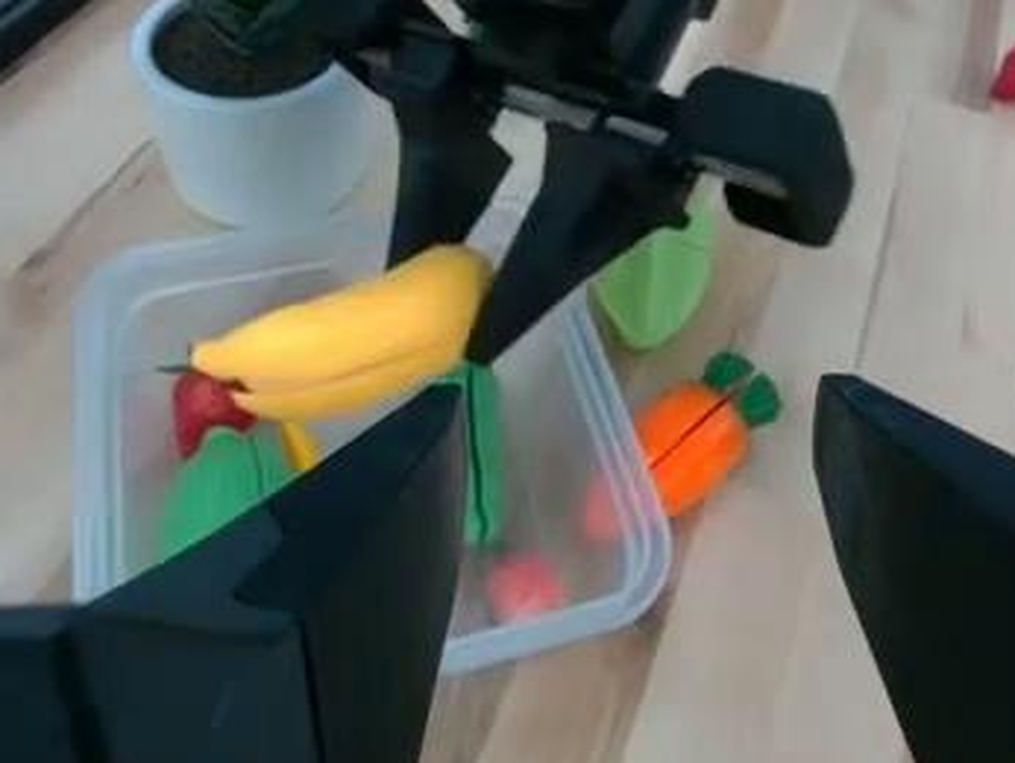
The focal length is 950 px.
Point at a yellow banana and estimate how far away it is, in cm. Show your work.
Pixel: (341, 338)
Opposite edges: (245, 388), (482, 294)
Size in pixels = √((482 − 245)² + (388 − 294)²) = 255 px
Actual size ≈ 7.0 cm
Depth = focal length × actual size / size in pixels = 950 × 7.0 / 255 = 26.1 cm
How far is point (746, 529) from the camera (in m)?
0.36
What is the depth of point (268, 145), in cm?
40.1
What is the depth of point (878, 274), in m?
0.45
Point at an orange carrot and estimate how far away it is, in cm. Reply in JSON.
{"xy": [684, 441], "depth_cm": 34.6}
